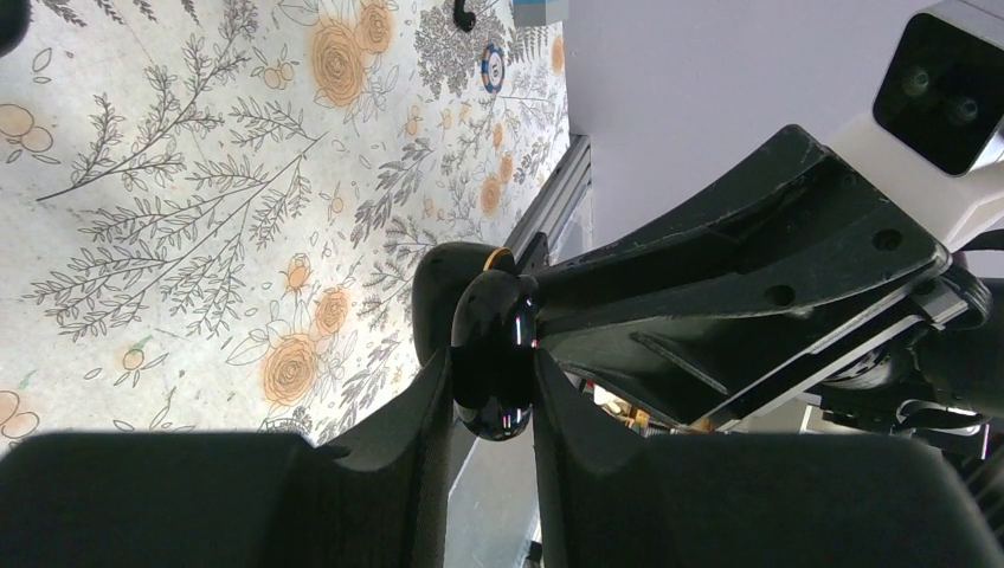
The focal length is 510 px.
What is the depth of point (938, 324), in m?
0.15
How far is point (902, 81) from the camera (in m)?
0.17
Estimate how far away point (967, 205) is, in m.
0.16
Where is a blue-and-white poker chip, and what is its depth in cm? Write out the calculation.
Pixel: (493, 62)
Opposite edges: (493, 44), (493, 92)
Span in the image = 92 - 44 = 48 px
True span ≈ 4.0 cm
Distance from the camera = focal length × true span / span in the image = 510 × 4.0 / 48 = 42.5 cm
